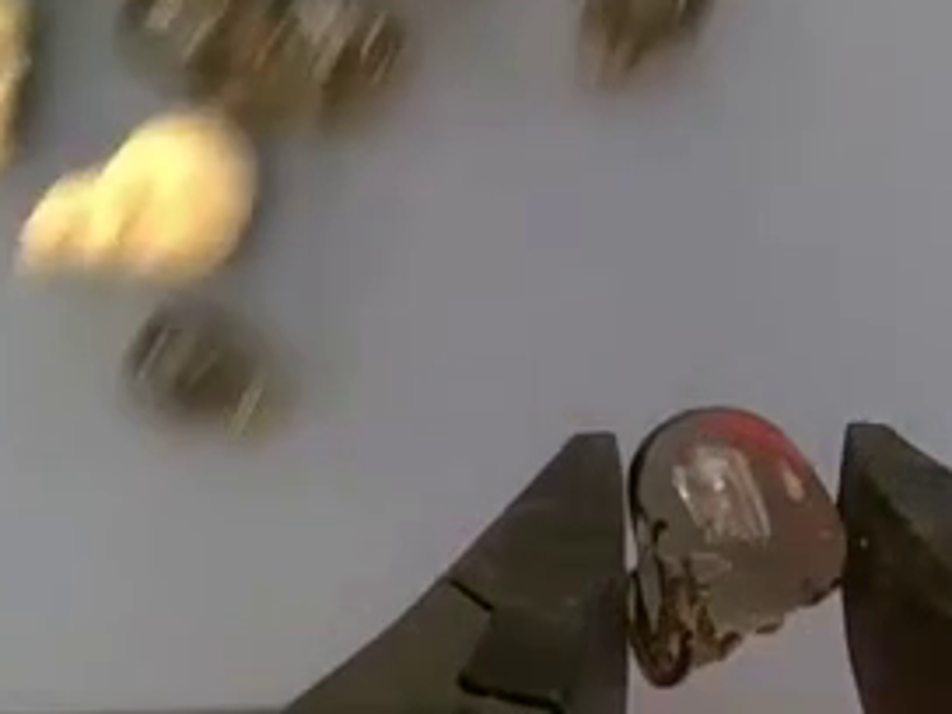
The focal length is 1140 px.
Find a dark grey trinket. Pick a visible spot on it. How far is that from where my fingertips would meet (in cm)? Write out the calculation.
Where the fingertips would meet: at (722, 502), depth ≈ 10.9 cm
Dark grey trinket: at (729, 533), depth ≈ 9.6 cm
Ahead = object depth - fingertip depth = 9.6 - 10.9 = -1.3 cm
Right of the fingertips ≈ -0.1 cm
Down from the fingertips ≈ 0.0 cm
Distance = √(ahead² + right² + down²) = √((-1.3)² + (-0.1)² + 0.0²) = 1.3 cm
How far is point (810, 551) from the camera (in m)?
0.10
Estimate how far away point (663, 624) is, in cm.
9.7
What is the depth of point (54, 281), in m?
0.18
